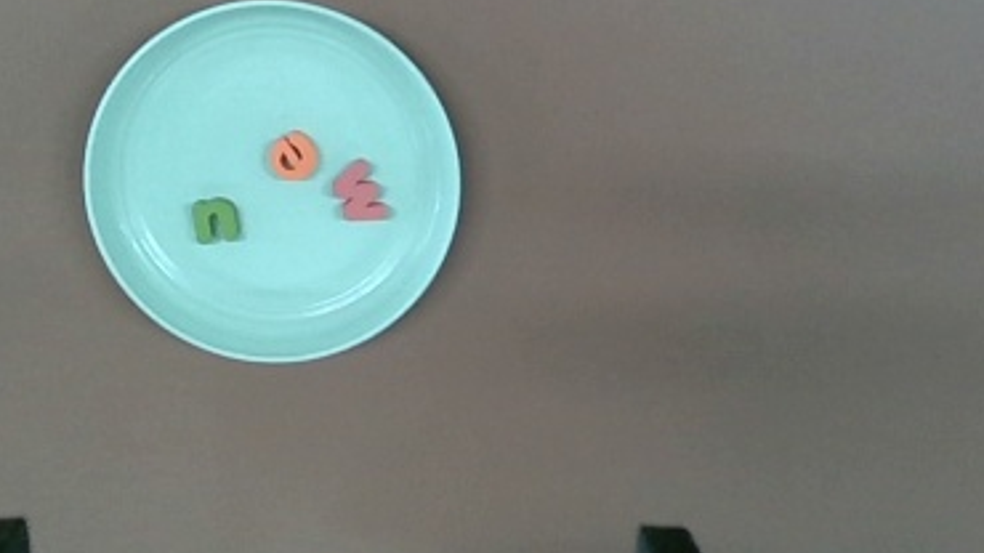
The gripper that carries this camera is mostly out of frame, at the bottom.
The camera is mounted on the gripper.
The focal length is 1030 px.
Exercise: find the lateral displacement from the fingertips to the blue plate at (240, 75). Answer in millimeters.
76 millimetres left
in gripper frame, up/down to the blue plate at (240, 75), in millimeters?
67 millimetres up
How much more must the gripper move forward for its fingers to be level with the blue plate at (240, 75), in millimeters?
395 millimetres
